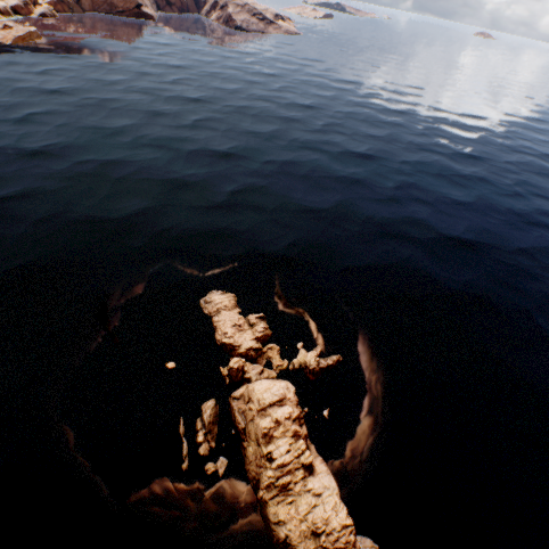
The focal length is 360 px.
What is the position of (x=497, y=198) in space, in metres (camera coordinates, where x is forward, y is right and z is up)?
(46.46, 27.99, 9.64)

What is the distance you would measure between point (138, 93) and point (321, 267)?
4411 centimetres

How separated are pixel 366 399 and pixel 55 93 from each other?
55284mm

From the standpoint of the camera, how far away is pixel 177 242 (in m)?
29.1

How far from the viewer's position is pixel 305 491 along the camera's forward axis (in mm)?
16001

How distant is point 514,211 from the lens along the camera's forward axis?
146 feet

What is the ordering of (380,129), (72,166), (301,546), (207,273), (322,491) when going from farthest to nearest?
(380,129) → (72,166) → (207,273) → (322,491) → (301,546)

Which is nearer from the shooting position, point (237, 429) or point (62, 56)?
point (237, 429)

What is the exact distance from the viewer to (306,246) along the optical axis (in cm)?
3168

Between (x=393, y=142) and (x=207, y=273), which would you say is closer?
(x=207, y=273)

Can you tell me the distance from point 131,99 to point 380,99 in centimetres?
5074

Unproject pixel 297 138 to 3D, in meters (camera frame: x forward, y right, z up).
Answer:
(51.01, 3.24, 19.34)

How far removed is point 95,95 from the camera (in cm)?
5094

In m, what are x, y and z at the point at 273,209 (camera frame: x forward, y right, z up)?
(35.52, -0.10, 6.48)

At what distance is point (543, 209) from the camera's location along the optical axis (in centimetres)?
4637

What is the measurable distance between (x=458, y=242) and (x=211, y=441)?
30512 millimetres

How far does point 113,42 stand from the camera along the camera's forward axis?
76.6m

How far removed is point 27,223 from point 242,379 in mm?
21280

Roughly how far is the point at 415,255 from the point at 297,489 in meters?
23.8

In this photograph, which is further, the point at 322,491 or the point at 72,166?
the point at 72,166

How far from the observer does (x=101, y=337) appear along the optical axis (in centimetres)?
2133

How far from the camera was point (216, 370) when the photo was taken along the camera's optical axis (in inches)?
829

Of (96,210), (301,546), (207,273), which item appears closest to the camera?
(301,546)
